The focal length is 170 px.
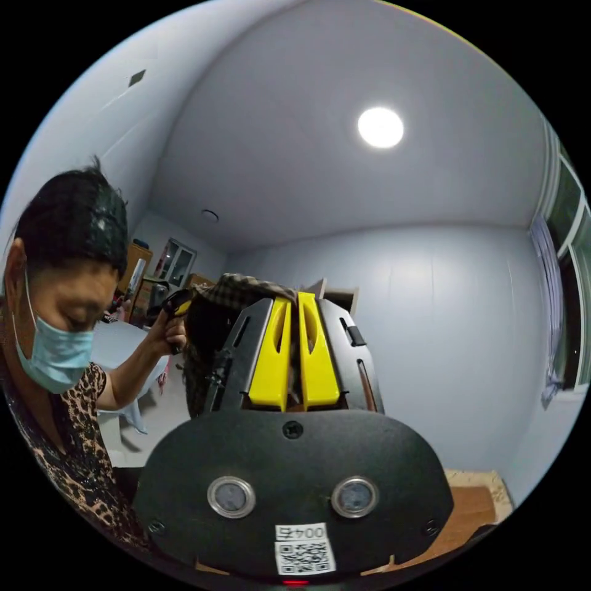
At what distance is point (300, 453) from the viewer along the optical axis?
0.040 m

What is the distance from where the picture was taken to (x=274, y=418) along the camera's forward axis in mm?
48

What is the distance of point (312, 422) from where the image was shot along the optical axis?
0.047m

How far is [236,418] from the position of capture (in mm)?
47

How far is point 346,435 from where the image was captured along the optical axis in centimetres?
4.3

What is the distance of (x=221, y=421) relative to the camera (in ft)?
0.150

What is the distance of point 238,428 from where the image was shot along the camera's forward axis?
44 mm

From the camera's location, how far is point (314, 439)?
1.68 inches

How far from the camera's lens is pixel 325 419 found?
4.8 cm
